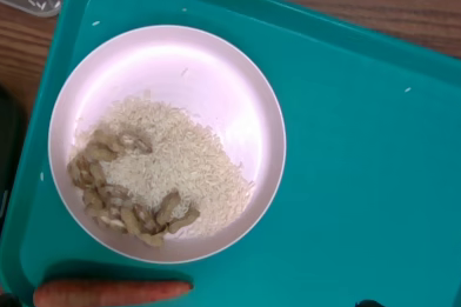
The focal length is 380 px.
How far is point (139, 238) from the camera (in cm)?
31.3
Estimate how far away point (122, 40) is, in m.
0.291
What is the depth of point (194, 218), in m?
0.307
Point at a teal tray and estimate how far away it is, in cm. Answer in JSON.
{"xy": [414, 126], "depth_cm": 32.6}
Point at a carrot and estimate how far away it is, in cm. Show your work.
Position in the image: (68, 295)
Opposite edges: (34, 295), (180, 295)
Size in pixels = 180 - 34 = 146 px
Physical size ≈ 11.6 cm
Depth = focal length × physical size / size in pixels = 380 × 11.6 / 146 = 30.2 cm
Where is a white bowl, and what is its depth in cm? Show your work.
Position in the image: (173, 62)
Opposite edges: (48, 144), (285, 144)
Size in pixels = 285 - 48 = 237 px
Physical size ≈ 18.6 cm
Depth = focal length × physical size / size in pixels = 380 × 18.6 / 237 = 29.8 cm
